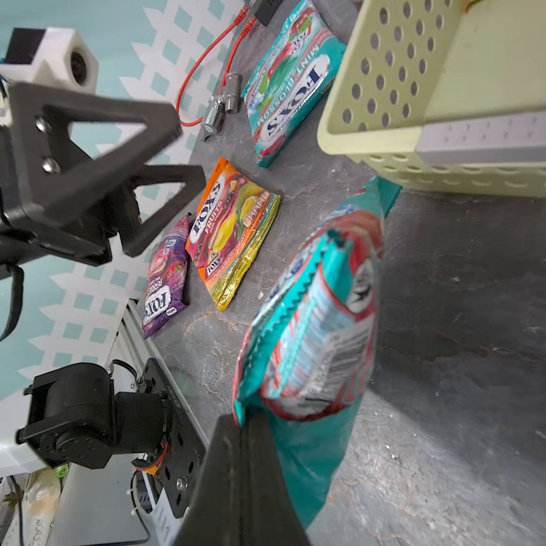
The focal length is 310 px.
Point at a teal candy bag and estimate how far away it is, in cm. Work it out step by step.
Location: (305, 361)
Edge pixels: (252, 323), (373, 362)
Size in the image = sqrt((373 - 252)^2 + (362 - 323)^2) = 127 px
Real size: about 3.7 cm
Depth = focal length * real size / size in the image = 310 * 3.7 / 127 = 9.0 cm
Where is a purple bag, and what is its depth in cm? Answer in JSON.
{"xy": [162, 300], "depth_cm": 45.2}
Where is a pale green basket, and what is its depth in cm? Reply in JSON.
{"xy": [435, 63], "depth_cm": 21.4}
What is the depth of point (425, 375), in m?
0.180
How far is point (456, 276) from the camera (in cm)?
18.0
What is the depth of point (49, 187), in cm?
14.1
